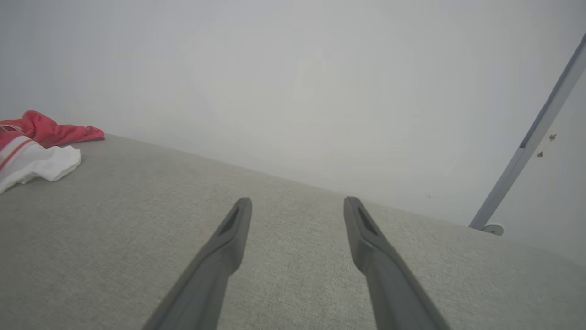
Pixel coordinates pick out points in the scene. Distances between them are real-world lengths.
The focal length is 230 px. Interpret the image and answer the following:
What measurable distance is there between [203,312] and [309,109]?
0.434 metres

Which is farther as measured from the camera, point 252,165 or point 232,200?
point 252,165

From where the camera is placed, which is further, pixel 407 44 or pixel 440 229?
pixel 407 44

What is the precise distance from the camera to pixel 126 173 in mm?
344

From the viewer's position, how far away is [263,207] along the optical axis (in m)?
0.303

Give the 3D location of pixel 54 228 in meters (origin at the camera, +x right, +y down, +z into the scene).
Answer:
(-0.256, 0.070, 0.234)

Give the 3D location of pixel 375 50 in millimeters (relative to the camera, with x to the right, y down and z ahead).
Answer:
(145, -195, 387)

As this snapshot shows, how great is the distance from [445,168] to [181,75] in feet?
1.934

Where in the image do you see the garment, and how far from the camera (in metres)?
(46, 130), 0.376 metres

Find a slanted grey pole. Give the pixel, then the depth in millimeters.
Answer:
[526, 151], 438 millimeters

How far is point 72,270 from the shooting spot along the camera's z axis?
0.639 feet

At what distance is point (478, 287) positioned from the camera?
23.2 cm

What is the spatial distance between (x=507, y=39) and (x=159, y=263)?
0.551 metres

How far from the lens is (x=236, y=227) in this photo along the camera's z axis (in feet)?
0.285

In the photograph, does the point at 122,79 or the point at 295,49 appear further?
the point at 122,79

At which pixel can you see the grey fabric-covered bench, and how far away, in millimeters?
(115, 220), 251 millimeters

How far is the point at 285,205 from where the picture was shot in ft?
1.030

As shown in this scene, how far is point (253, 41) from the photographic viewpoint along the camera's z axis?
1.418ft

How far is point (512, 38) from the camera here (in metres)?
0.329

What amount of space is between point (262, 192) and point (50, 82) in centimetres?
76.0
